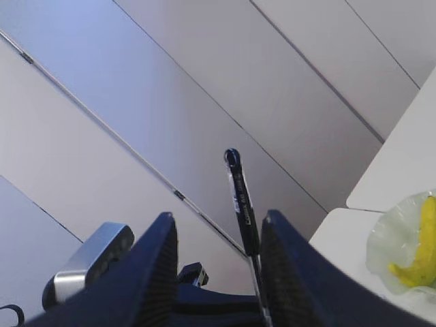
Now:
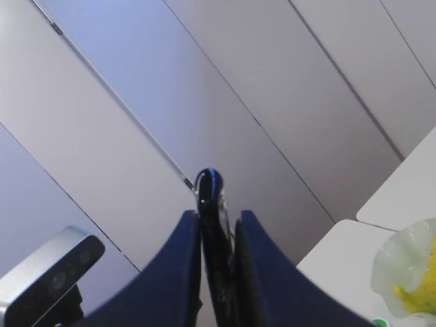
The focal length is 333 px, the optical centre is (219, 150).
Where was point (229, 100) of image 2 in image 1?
[209, 107]
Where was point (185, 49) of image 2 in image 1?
[158, 62]
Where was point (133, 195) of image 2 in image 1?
[124, 214]
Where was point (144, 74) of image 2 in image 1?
[121, 92]
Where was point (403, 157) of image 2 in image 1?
[383, 139]
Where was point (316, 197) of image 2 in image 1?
[306, 190]
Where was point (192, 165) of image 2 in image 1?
[180, 175]
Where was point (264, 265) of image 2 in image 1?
on the gripper
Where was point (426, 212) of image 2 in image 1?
[410, 190]
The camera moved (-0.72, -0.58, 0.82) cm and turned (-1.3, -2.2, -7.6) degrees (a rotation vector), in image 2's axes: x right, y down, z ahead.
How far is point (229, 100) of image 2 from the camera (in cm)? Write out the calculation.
In image 1: (209, 107)
Lens distortion: small
Corrected for the turn = (209, 107) rotated by (1.3, 2.2, 7.6) degrees = (228, 99)
Disparity in x = 228 - 229 = -1 px, too small to triangulate
Estimated depth ≈ 146.8 cm
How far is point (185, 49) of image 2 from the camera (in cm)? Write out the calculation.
In image 1: (158, 62)
Lens distortion: small
Corrected for the turn = (158, 62) rotated by (1.3, 2.2, 7.6) degrees = (183, 48)
Disparity in x = 183 - 185 = -2 px, too small to triangulate
Estimated depth ≈ 141.2 cm
